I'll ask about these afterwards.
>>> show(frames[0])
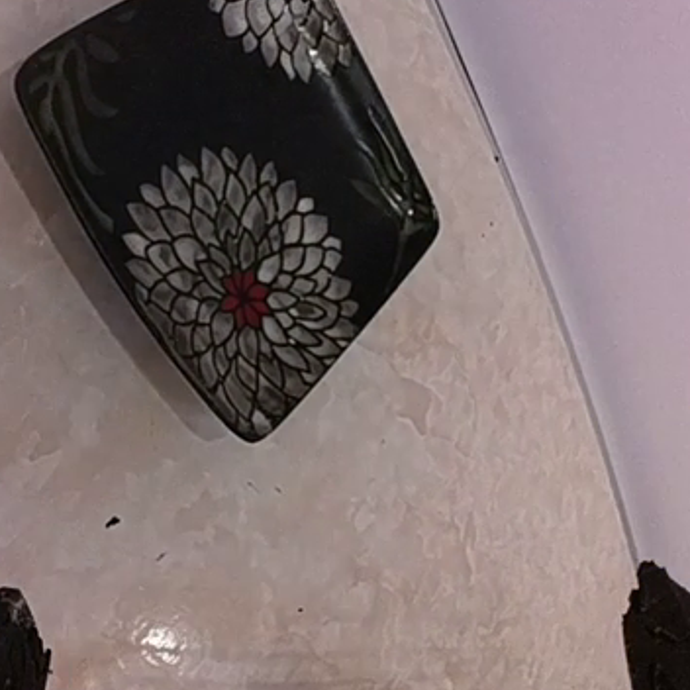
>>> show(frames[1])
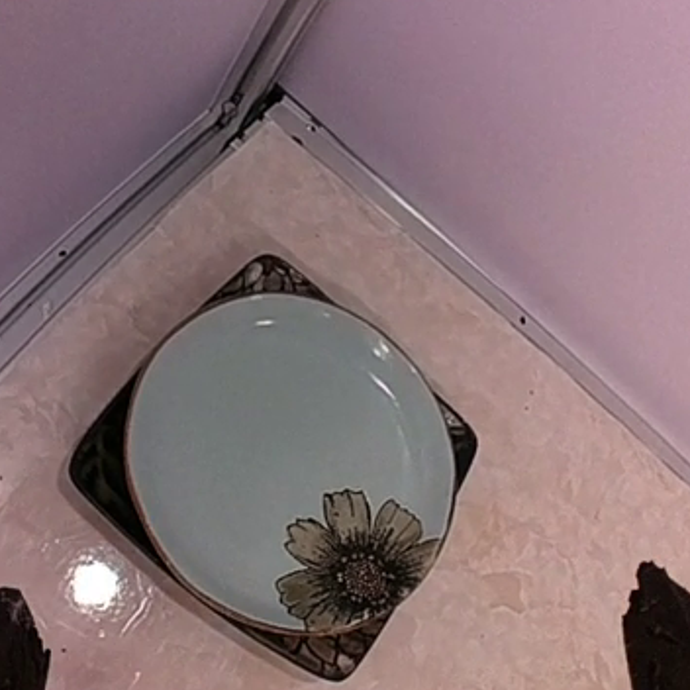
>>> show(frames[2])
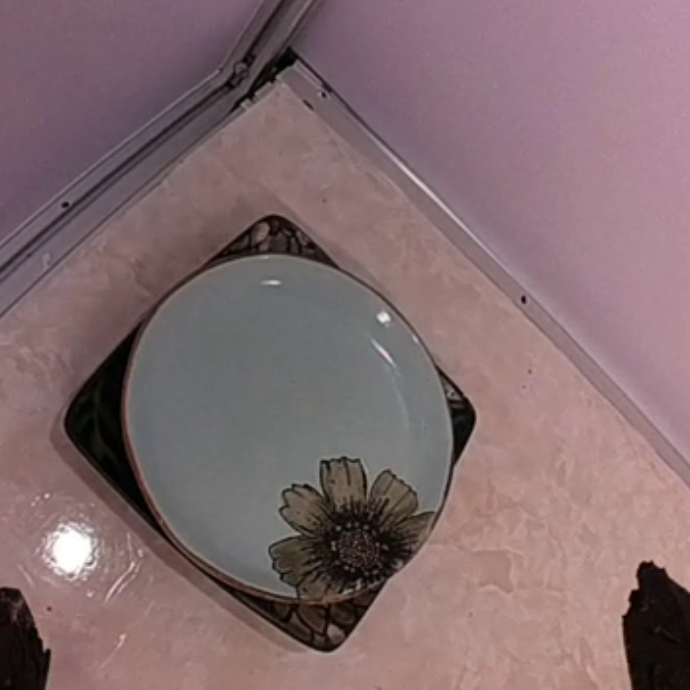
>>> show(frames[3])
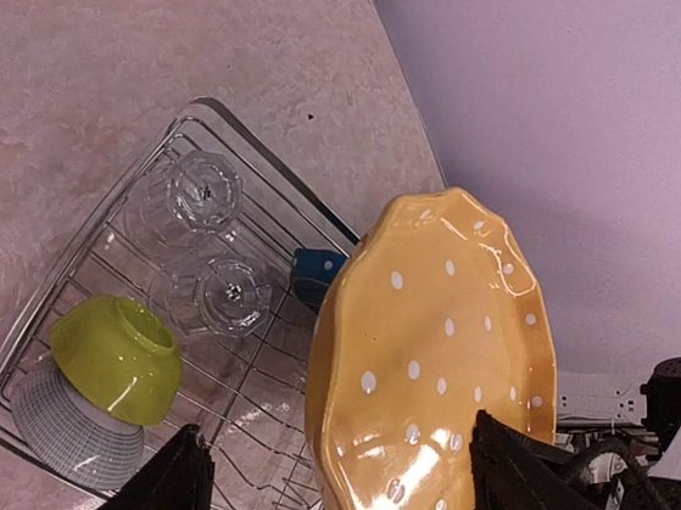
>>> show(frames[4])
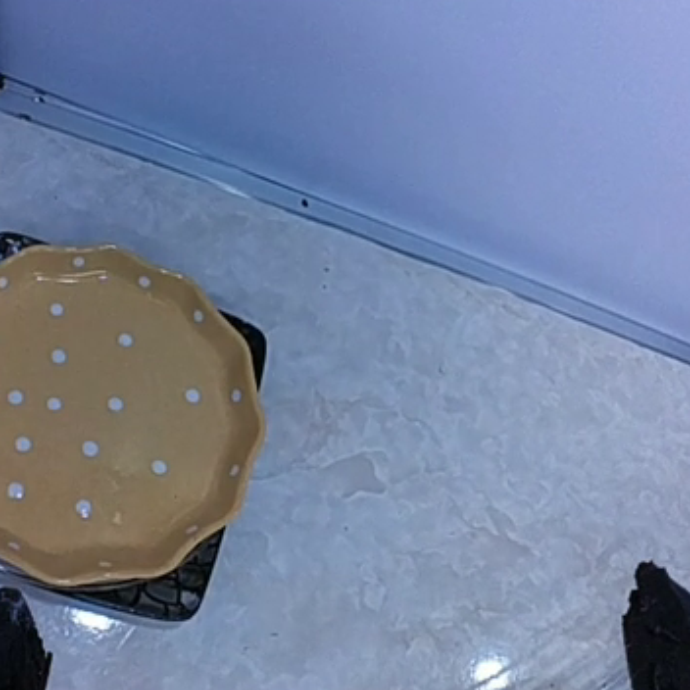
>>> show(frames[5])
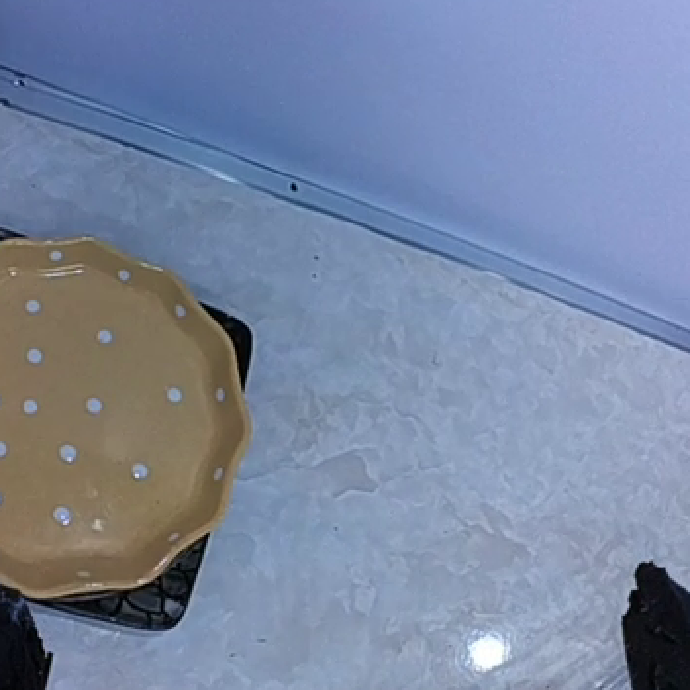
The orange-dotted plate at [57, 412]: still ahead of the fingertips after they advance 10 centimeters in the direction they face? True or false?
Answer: True
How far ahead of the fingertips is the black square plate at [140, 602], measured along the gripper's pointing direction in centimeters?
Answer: 15.1 centimeters
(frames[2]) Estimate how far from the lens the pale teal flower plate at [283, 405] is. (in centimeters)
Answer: 38.2 centimeters
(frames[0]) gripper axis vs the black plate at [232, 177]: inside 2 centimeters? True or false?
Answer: False
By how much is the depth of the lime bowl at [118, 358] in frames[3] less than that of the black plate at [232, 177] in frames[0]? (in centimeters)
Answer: 7.1 centimeters
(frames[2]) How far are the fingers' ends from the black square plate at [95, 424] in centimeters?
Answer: 25.6 centimeters
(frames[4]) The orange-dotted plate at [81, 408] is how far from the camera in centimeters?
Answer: 35.4 centimeters
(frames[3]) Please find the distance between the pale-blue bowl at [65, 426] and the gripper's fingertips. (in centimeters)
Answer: 22.3 centimeters
